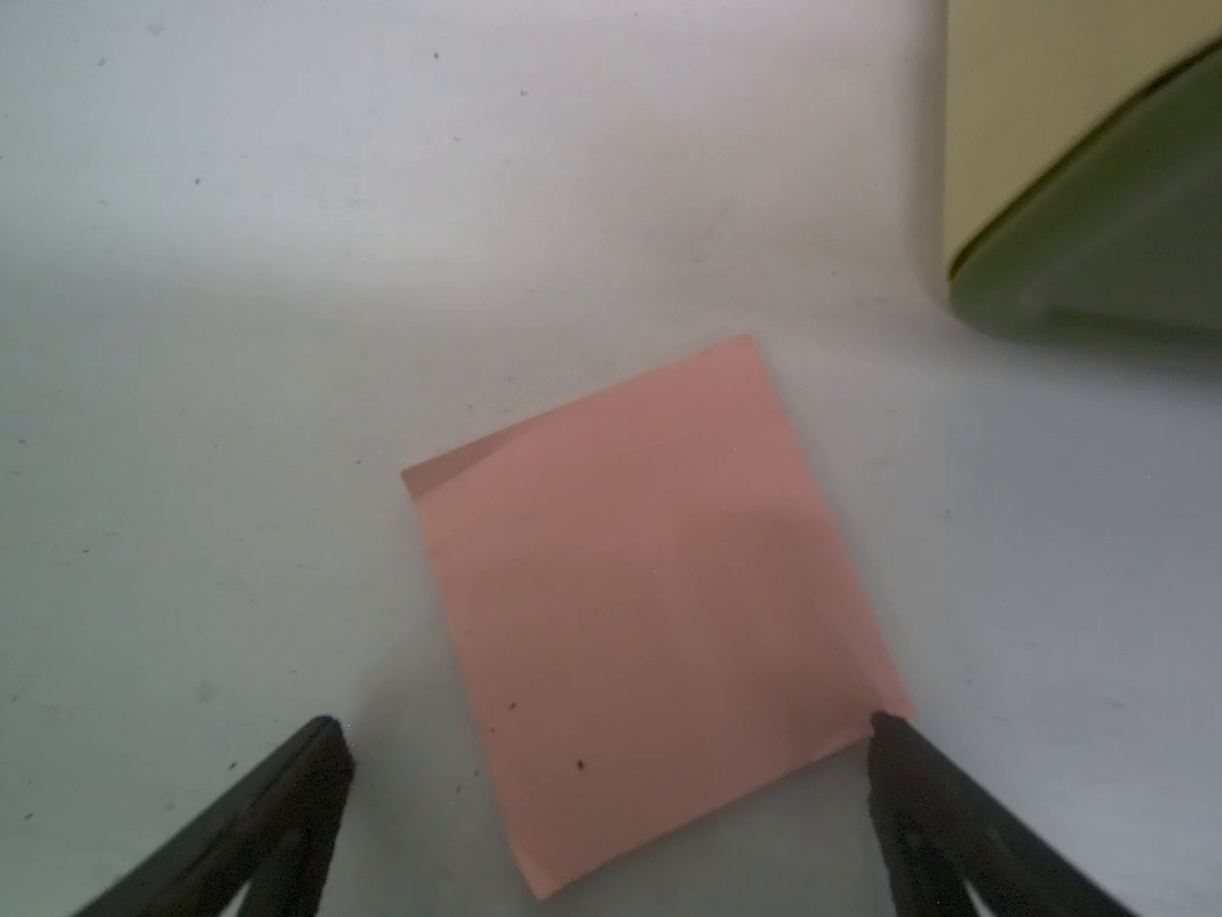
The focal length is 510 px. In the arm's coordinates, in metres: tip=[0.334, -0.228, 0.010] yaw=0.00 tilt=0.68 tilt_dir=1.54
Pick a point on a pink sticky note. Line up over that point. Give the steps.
Pink sticky note: pixel (676, 660)
Where the gripper would land: (620, 740)
Error right in the picture ≈ 0.010 m
Error up in the picture ≈ 0.013 m
Picture right, in the arm's axes = (cos(yaw), sin(yaw)) = (cos(0.00), sin(0.00)) = (1.000, 0.000)
Picture up, in the arm's axes = (-sin(yaw), cos(yaw)) = (0.000, 1.000)
Move = error right × picture right + error up × picture up = 0.010 × (1.000, 0.000) + 0.013 × (0.000, 1.000) = (0.010, 0.013) m
Target = tip + move = (0.334, -0.228) + (0.010, 0.013) = (0.344, -0.215) m
Distance to move = √(0.010² + 0.013²) = 0.016 m
Already lined up (within 0.02 m)? 0.016 < 0.02, so yes
